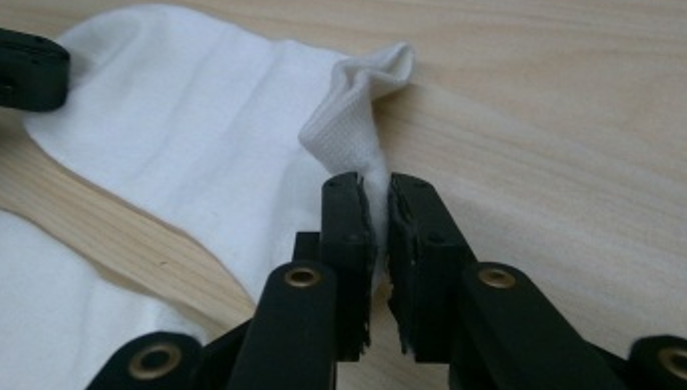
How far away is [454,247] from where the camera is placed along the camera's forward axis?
0.07 meters

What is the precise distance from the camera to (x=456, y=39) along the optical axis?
15.1cm

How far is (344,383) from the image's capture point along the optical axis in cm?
11.4

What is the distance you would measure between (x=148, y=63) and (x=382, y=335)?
141 millimetres

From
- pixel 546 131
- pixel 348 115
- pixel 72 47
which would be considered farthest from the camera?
pixel 72 47

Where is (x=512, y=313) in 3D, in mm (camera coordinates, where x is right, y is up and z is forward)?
(24, -17, 62)

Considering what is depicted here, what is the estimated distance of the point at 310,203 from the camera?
0.12 metres

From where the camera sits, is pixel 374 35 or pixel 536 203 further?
pixel 374 35

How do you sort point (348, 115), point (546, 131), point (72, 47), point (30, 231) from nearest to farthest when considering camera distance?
point (348, 115) → point (546, 131) → point (30, 231) → point (72, 47)

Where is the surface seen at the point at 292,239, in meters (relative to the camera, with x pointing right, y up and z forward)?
(-0.013, -0.011, 0.112)

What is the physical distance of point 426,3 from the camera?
6.32 inches

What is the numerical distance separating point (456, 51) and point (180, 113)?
10.5cm

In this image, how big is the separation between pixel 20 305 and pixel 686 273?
19.5 centimetres

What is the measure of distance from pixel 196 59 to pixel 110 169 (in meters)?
0.06

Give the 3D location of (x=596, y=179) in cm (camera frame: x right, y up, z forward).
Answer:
(7.0, 0.5, 12.1)

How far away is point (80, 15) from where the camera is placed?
8.23 inches

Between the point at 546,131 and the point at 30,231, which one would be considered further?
the point at 30,231

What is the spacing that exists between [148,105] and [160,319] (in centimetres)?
8.7

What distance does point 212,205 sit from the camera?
134 mm

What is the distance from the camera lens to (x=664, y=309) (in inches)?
4.13

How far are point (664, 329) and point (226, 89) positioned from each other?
0.15m

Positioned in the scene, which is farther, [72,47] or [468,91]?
[72,47]

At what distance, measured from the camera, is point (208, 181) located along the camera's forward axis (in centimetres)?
14.2
